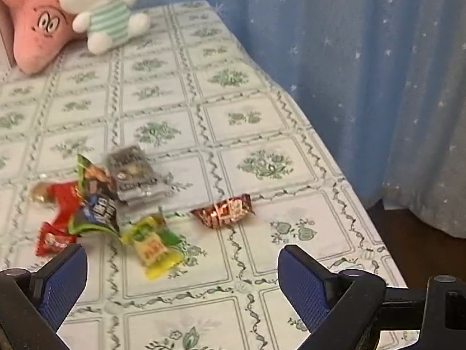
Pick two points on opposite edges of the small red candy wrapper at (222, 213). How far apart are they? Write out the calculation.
Real size ~ 4.5 cm
Edge pixels: (200, 221), (251, 204)
Size in the image = sqrt((251 - 200)**2 + (221 - 204)**2) = 54 px
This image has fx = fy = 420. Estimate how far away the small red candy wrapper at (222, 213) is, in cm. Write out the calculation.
Distance from the camera = focal length * real size / size in the image = 420 * 4.5 / 54 = 35.0 cm
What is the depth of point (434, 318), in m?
0.066
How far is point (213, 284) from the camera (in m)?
0.312
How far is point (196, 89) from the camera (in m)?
0.544
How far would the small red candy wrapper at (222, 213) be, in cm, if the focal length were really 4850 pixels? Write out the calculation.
Distance from the camera = focal length * real size / size in the image = 4850 * 4.5 / 54 = 404.2 cm
